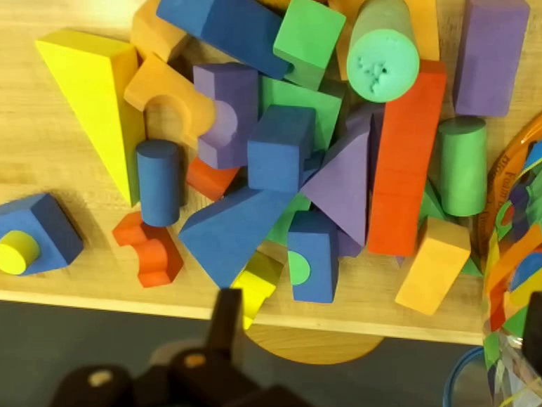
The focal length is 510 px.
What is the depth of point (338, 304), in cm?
56.7
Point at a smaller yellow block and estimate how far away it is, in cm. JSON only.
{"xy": [14, 250], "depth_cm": 52.6}
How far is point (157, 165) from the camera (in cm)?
46.0
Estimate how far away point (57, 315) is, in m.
2.183
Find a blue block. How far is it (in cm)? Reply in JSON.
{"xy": [33, 215], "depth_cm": 52.6}
